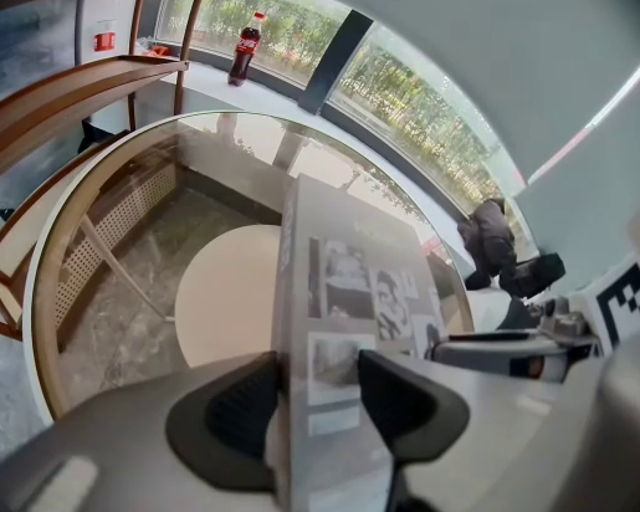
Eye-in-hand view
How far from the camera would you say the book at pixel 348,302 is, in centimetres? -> It's roughly 11.3 centimetres from the lens.
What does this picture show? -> A gripper is holding a grey book or box over a round glass-topped table in a room with windows and greenery outside.
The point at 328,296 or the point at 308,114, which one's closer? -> It looks like the point at 328,296 is nearer.
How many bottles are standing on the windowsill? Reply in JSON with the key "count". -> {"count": 1}
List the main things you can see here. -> Round glass table, grey book or box, gripper, cola bottle, wooden shelf, windows, dark bags
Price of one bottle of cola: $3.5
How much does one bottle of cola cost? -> One bottle of cola costs $3.5.
